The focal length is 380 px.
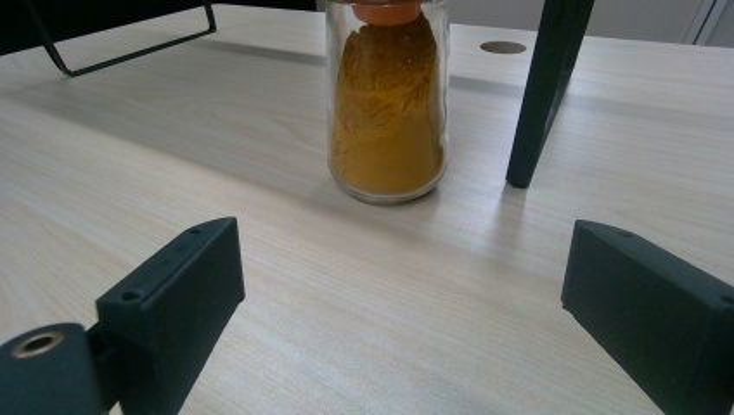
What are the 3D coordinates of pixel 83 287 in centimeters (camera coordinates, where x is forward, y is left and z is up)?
(11.2, 8.5, -2.4)

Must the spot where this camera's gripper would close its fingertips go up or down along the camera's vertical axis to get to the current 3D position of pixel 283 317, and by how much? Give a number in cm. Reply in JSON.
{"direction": "down", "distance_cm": 2.3}

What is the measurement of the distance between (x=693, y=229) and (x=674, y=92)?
12.1 cm

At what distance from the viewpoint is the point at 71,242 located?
0.418 feet

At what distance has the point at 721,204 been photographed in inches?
5.08

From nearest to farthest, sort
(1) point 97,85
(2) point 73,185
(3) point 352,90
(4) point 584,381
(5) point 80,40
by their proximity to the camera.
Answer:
(4) point 584,381
(3) point 352,90
(2) point 73,185
(1) point 97,85
(5) point 80,40

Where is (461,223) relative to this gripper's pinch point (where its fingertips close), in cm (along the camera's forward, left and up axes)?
(1.5, -2.3, 0.1)

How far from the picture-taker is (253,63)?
0.866ft

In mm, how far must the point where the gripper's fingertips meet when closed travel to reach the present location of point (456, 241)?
22

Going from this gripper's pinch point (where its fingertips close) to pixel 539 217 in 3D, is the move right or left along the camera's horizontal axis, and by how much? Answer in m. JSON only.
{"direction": "right", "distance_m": 0.050}

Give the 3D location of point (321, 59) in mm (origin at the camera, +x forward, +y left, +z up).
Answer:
(265, 32, 104)

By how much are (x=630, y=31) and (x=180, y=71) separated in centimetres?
152.3

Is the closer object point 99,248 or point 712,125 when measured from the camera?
point 99,248

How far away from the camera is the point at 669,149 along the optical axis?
15.8 cm

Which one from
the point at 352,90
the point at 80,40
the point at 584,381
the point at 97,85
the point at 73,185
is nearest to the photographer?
the point at 584,381

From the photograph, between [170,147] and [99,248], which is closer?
[99,248]

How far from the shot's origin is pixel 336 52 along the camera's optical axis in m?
0.116

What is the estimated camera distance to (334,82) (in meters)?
0.121

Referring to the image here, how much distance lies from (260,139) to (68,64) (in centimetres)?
21.7

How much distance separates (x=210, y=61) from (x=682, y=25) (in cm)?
153.1

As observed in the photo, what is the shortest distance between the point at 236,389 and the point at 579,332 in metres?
0.084

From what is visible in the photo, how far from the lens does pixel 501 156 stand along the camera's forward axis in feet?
0.520

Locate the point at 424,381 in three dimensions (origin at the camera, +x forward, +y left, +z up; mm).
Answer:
(86, -13, -40)

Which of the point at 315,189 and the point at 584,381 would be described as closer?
the point at 584,381

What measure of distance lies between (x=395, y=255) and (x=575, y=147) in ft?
0.332

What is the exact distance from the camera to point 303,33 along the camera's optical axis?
0.320m

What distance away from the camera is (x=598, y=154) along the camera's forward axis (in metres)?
0.157
